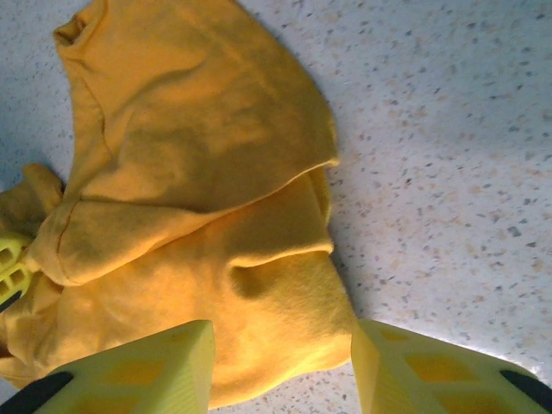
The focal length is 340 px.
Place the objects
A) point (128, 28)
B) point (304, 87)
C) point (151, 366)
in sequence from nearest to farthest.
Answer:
point (151, 366), point (304, 87), point (128, 28)

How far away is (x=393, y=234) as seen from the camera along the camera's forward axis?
6.11 inches

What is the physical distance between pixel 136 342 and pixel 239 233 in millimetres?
64

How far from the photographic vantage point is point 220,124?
161 millimetres

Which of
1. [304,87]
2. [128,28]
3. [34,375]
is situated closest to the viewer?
[304,87]

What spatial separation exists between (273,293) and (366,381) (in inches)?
2.32

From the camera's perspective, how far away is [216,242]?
5.35 inches

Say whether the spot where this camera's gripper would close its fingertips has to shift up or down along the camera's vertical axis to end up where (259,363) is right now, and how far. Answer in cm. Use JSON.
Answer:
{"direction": "down", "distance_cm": 3.7}

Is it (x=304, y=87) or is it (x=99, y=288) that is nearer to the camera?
(x=304, y=87)

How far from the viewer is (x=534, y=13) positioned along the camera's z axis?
0.379 ft

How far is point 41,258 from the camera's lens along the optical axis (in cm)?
19.9

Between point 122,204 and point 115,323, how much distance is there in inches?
3.14

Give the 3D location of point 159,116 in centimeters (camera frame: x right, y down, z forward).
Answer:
(-6.1, -4.9, 17.5)

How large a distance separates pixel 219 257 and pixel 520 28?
0.14 metres

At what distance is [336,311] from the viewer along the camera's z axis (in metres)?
0.15

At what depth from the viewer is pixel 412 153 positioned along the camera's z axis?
144 millimetres

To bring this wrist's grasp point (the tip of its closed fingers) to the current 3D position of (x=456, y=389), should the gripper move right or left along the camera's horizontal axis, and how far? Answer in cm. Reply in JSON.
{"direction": "right", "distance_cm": 2.9}

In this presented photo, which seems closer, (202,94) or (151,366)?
(151,366)

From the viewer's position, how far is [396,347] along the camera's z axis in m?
0.07

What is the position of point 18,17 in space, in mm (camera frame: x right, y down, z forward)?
(-194, -145, 251)

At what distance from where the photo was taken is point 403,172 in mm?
147

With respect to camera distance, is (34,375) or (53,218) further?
(34,375)

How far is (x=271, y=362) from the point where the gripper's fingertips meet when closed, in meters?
0.07

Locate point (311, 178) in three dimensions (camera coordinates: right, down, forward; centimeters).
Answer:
(1.5, -1.5, 15.2)

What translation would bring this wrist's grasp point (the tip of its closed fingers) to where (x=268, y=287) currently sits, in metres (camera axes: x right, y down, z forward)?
(-0.005, -0.004, 0.040)

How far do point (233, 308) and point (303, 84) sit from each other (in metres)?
0.10

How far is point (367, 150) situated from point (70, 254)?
0.17 m
